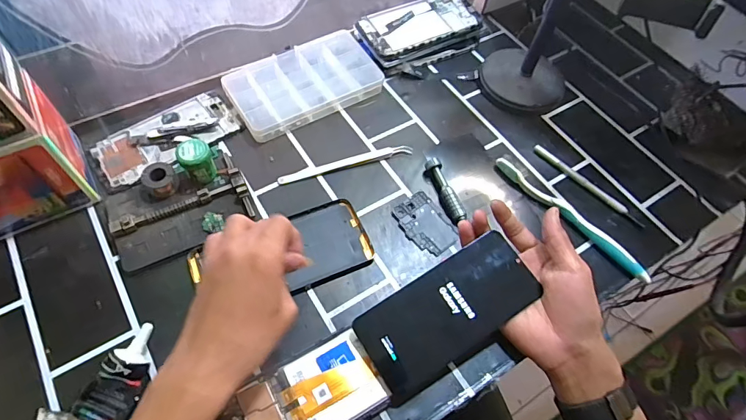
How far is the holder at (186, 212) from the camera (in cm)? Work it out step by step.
Opposite edges: (111, 240), (247, 187)
True span across the view ~ 14.2 cm
Span in pixels = sqrt((247 - 111)**2 + (240 - 187)**2) = 146 px
Focal length ~ 430 px
Distance from the camera = focal length * true span / span in pixels = 430 * 14.2 / 146 = 41.8 cm
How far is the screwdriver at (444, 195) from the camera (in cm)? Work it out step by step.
Opposite edges: (428, 158), (460, 221)
True span across the view ~ 7.4 cm
Span in pixels = sqrt((460 - 428)**2 + (221 - 158)**2) = 71 px
Distance from the camera = focal length * true span / span in pixels = 430 * 7.4 / 71 = 44.8 cm
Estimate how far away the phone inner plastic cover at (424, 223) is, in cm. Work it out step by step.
Opposite edges: (403, 200), (446, 250)
True span across the view ~ 6.7 cm
Span in pixels = sqrt((446 - 403)**2 + (250 - 200)**2) = 66 px
Distance from the camera = focal length * true span / span in pixels = 430 * 6.7 / 66 = 43.7 cm
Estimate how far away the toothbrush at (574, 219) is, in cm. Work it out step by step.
Opposite edges: (496, 158), (651, 278)
True span across the view ~ 20.3 cm
Span in pixels = sqrt((651 - 496)**2 + (278 - 158)**2) = 196 px
Distance from the camera = focal length * true span / span in pixels = 430 * 20.3 / 196 = 44.5 cm
